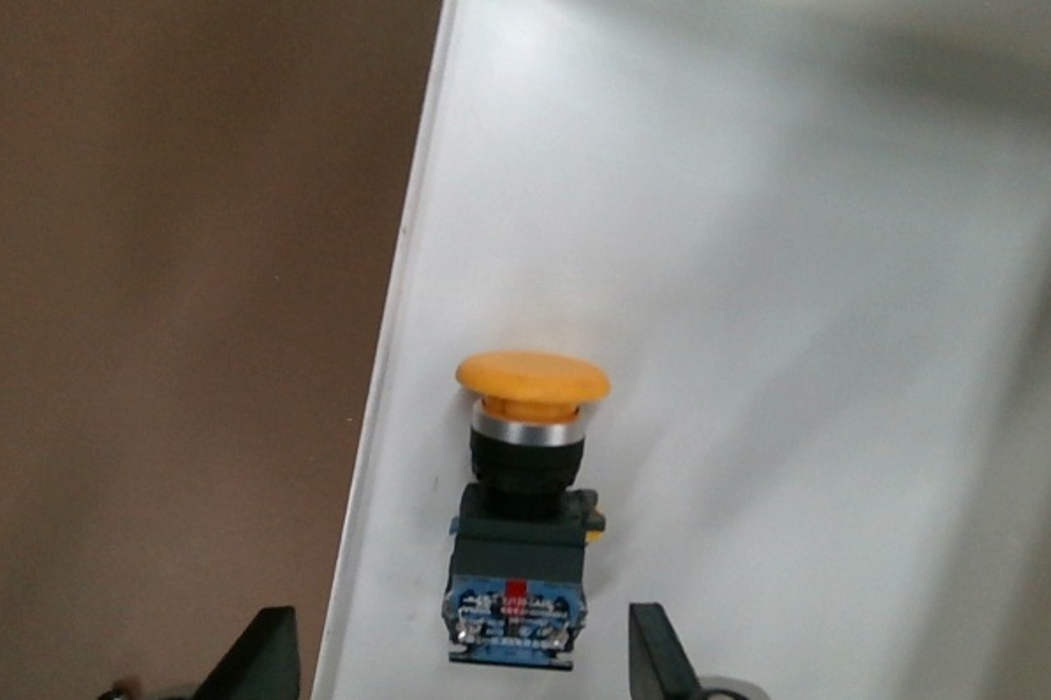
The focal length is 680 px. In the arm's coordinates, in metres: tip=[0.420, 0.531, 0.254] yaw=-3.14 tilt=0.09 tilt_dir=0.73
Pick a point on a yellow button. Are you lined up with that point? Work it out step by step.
Yellow button: at (527, 500)
Where the gripper would land: (474, 575)
Gap right in the picture ≈ 0.014 m
Gap up in the picture ≈ 0.018 m
Picture right, in the arm's axes = (cos(yaw), sin(yaw)) = (cos(-3.14), sin(-3.14)) = (-1.000, -0.002)
Picture up, in the arm's axes = (-sin(yaw), cos(yaw)) = (0.002, -1.000)
Move = gap right × picture right + gap up × picture up = 0.014 × (-1.000, -0.002) + 0.018 × (0.002, -1.000) = (-0.014, -0.018) m
Goal = tip + move = (0.420, 0.531) + (-0.014, -0.018) = (0.406, 0.513) m
Length of the move = √((-0.014)² + (-0.018)²) = 0.023 m
Lined up (within 0.02 m)? 0.023 ≥ 0.02, so no
